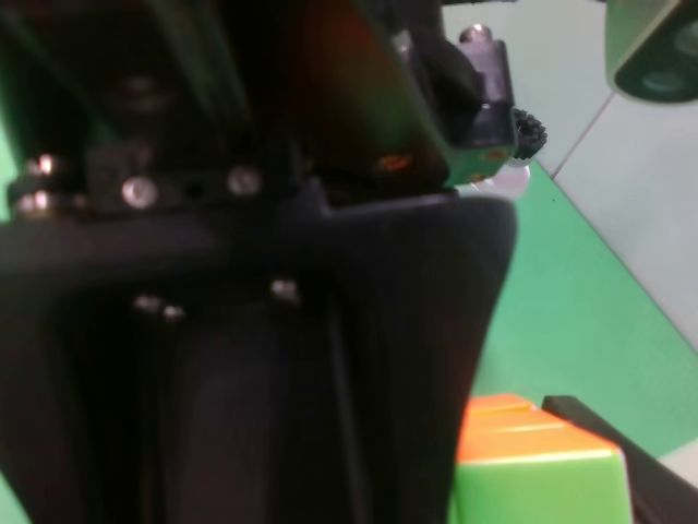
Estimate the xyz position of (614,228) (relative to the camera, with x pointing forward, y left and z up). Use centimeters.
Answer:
(53.2, -20.9, 2.7)

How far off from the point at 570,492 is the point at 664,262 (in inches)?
18.32

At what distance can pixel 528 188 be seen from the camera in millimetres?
558

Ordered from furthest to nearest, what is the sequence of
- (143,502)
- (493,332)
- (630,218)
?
(630,218), (493,332), (143,502)

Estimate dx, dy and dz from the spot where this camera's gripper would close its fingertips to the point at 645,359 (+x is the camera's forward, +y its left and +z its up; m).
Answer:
(0.364, -0.209, -0.040)

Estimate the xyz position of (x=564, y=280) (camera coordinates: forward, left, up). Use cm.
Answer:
(50.6, -16.1, -1.3)

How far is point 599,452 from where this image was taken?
0.288ft

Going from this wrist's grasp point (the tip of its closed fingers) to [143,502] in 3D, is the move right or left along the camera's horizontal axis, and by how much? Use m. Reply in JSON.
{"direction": "left", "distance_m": 0.025}

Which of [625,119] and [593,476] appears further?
[625,119]

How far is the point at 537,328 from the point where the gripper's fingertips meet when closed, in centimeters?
37.3

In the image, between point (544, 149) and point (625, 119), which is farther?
point (544, 149)

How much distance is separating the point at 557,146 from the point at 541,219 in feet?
0.219

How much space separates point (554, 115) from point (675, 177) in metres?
0.114

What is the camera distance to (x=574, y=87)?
1.729ft

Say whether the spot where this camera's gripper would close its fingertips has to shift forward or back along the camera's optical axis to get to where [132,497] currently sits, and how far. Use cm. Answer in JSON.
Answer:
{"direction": "back", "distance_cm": 4.6}

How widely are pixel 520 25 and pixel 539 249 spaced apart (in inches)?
7.43

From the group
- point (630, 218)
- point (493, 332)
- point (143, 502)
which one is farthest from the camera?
point (630, 218)

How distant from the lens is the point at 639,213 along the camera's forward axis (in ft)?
1.667

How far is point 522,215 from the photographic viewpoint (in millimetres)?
535

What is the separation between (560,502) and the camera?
86mm

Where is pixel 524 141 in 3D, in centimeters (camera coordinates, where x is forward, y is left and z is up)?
(34.3, -8.9, 6.2)

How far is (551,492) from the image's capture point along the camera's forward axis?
3.35 inches

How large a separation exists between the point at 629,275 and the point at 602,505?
48.3 cm

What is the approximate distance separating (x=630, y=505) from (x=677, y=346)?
1.526 feet

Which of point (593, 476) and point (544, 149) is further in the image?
point (544, 149)

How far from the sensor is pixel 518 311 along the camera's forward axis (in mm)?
474

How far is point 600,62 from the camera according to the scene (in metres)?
0.501
